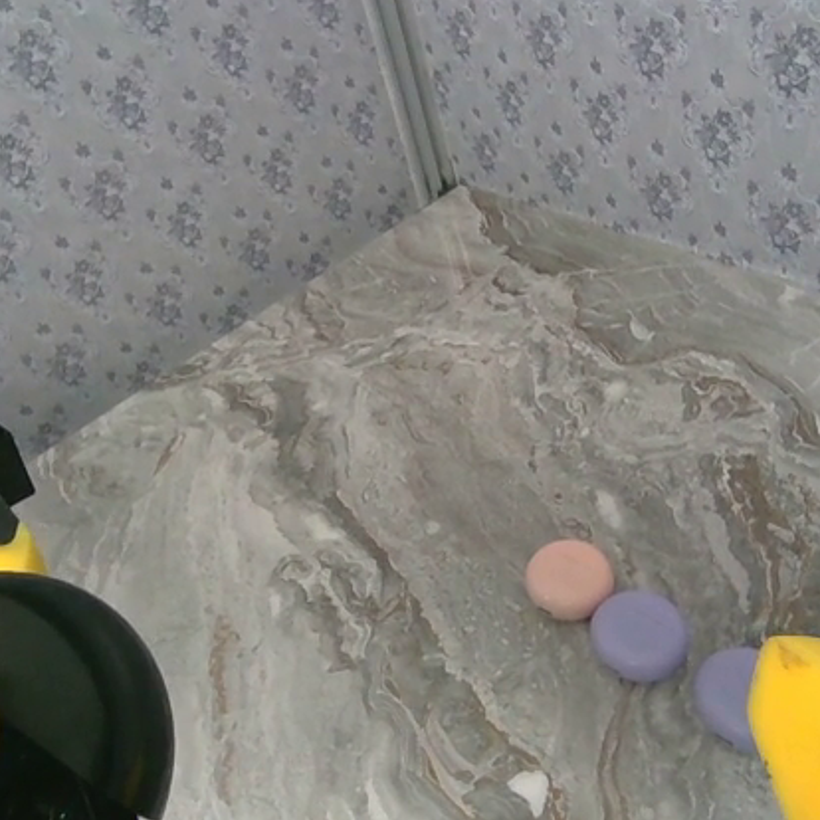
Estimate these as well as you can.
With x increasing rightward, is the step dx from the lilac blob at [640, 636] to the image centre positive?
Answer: no
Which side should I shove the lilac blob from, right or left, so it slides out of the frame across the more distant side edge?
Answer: right
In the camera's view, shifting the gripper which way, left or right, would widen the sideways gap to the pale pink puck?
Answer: left
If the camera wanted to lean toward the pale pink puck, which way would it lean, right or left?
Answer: right
